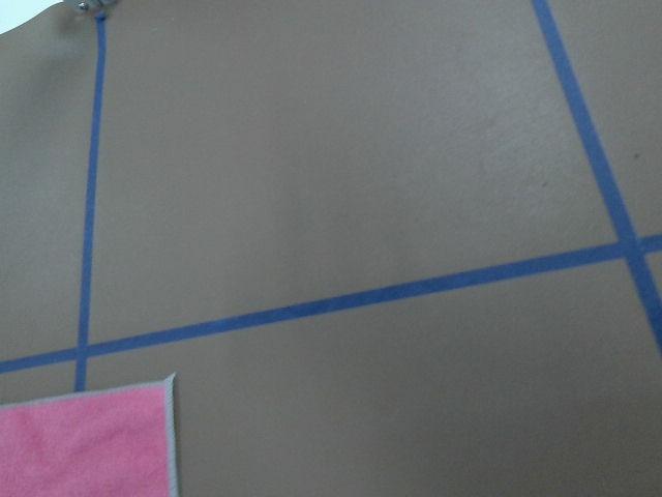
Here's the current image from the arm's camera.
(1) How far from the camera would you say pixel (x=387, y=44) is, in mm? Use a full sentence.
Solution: Pixel (x=387, y=44) has a depth from the camera of 366 mm.
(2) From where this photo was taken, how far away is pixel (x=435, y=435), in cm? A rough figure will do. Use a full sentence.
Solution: Along the camera's viewing axis, pixel (x=435, y=435) is 27 cm out.
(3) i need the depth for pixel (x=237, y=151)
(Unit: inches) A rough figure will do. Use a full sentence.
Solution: Along the camera's viewing axis, pixel (x=237, y=151) is 15 in out.
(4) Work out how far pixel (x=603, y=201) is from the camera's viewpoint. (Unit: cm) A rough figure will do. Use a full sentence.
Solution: Pixel (x=603, y=201) is at a depth of 28 cm.
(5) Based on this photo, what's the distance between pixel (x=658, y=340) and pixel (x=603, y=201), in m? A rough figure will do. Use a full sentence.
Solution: Between pixel (x=658, y=340) and pixel (x=603, y=201), the distance is 0.08 m.
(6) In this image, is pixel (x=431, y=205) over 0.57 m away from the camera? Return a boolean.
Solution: False
